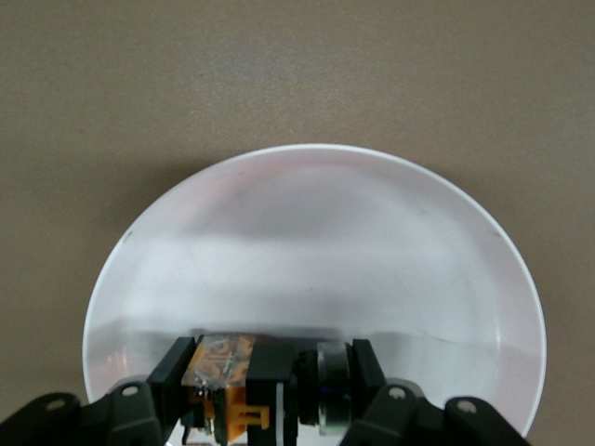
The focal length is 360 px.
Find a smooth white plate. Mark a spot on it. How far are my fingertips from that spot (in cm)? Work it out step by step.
Where the fingertips would meet: at (276, 355), depth ≈ 16.4 cm
Smooth white plate: at (310, 241), depth ≈ 15.2 cm
Forward = object depth − fingertip depth = 15.2 − 16.4 = -1.2 cm
Right of the fingertips ≈ 1.5 cm
Down from the fingertips ≈ -5.3 cm
Distance = √(forward² + right² + down²) = √((-1.2)² + 1.5² + (-5.3)²) = 5.6 cm
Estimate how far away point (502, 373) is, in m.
0.153
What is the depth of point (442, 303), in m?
0.156
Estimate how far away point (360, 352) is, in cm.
13.9
